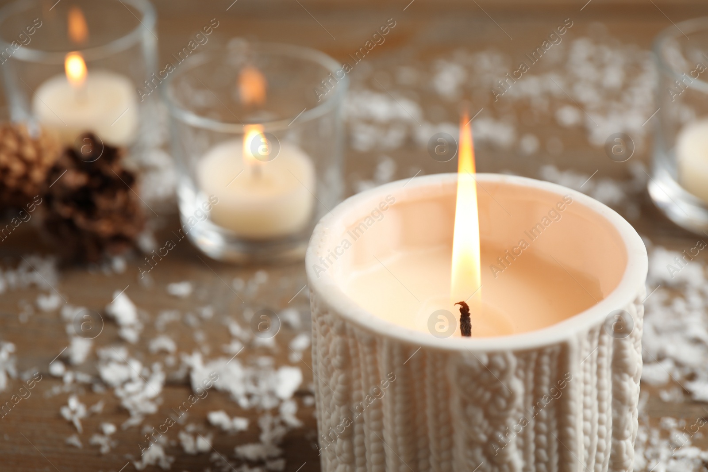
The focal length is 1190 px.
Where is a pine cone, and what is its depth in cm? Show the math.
Position in the image: (92, 202)
Edges: (89, 133), (95, 260)
Span in pixels = √((95 - 89)² + (260 - 133)²) = 127 px
Real span ≈ 4.2 cm
Depth = focal length · real span / span in pixels = 1190 · 4.2 / 127 = 39.4 cm
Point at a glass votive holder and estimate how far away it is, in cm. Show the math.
Position in the image: (257, 148)
Edges: (248, 262), (263, 44)
Span in pixels = √((263 - 248)² + (262 - 44)²) = 219 px
Real span ≈ 7.4 cm
Depth = focal length · real span / span in pixels = 1190 · 7.4 / 219 = 40.2 cm
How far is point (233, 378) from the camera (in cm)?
34.1
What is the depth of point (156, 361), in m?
0.348
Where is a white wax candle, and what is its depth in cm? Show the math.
Position in the image: (498, 297)
Edges: (345, 286), (600, 298)
Span in pixels = √((600 - 345)² + (298 - 286)²) = 255 px
Real span ≈ 6.3 cm
Depth = focal length · real span / span in pixels = 1190 · 6.3 / 255 = 29.4 cm
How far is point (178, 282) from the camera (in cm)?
38.2
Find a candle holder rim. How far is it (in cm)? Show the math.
Position in the image: (492, 343)
Edges: (308, 274), (645, 277)
Span in pixels = √((645 - 308)² + (277 - 274)²) = 337 px
Real span ≈ 7.5 cm
Depth = focal length · real span / span in pixels = 1190 · 7.5 / 337 = 26.5 cm
